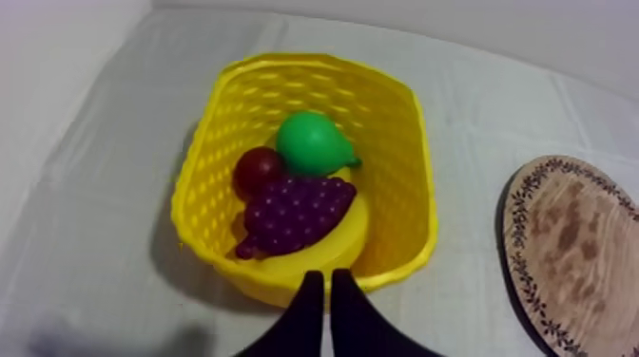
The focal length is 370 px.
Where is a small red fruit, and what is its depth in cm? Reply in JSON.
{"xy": [261, 163], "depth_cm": 33.9}
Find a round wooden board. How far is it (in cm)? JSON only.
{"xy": [569, 239], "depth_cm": 34.5}
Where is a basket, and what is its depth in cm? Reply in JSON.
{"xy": [276, 84], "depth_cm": 35.9}
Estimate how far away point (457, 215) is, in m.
0.371
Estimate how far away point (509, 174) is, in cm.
40.6
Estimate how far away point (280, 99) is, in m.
0.370
